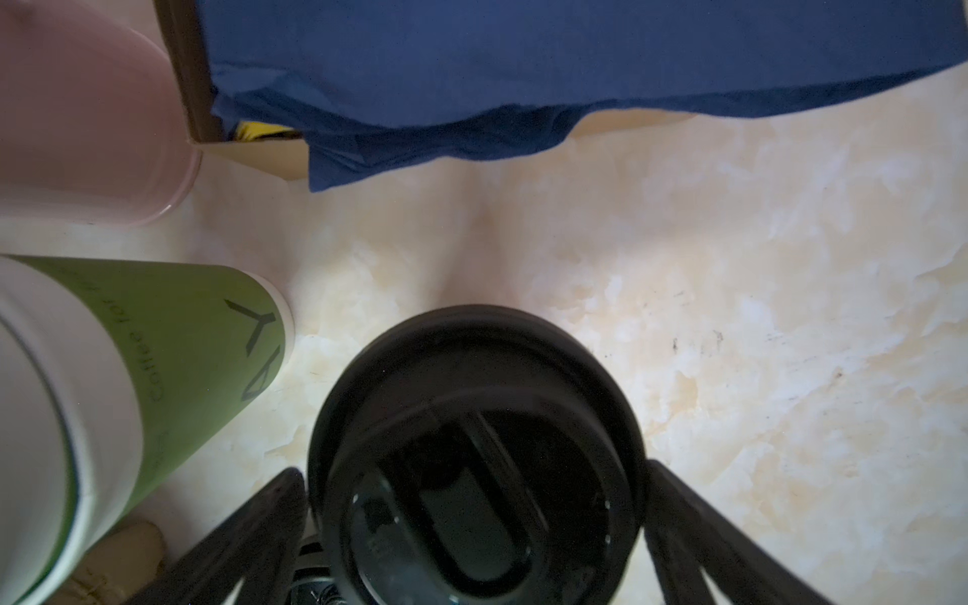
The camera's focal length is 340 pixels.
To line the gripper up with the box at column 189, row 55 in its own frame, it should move 3.9 inches to the left and 4.1 inches up.
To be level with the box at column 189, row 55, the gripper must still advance 2.9 inches.
